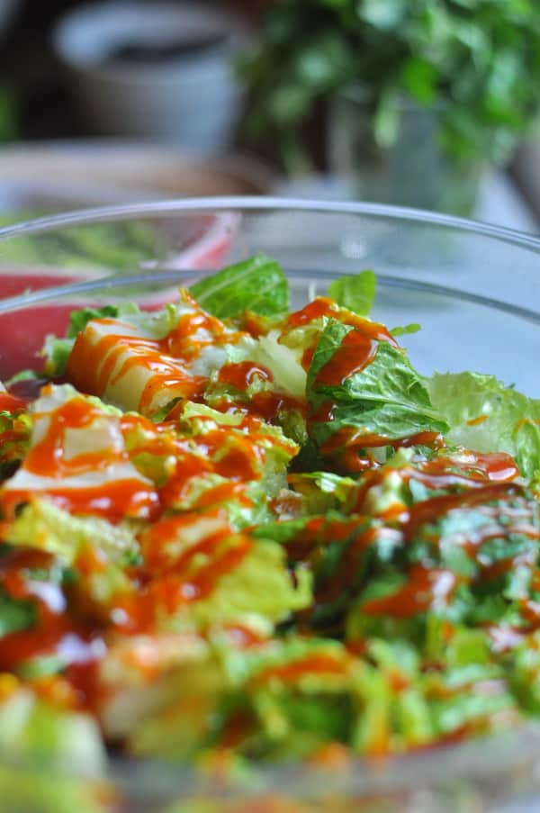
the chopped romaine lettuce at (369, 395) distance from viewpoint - 44.2 centimeters
